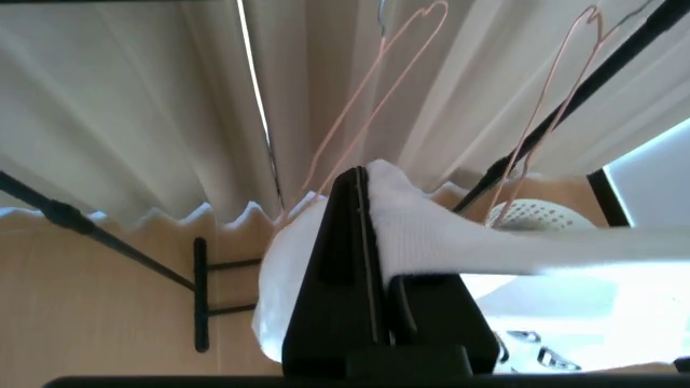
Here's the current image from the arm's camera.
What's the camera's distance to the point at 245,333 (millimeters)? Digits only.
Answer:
1236
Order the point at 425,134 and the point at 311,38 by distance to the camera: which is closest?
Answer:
point at 311,38
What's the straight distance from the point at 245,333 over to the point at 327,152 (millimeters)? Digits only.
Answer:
695
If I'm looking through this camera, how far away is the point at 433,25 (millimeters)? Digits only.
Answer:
681
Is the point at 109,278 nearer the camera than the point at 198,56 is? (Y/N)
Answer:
N
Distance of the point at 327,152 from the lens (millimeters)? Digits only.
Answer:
1105
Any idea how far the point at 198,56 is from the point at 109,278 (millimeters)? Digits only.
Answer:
998
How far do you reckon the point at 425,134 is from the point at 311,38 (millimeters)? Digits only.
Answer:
548
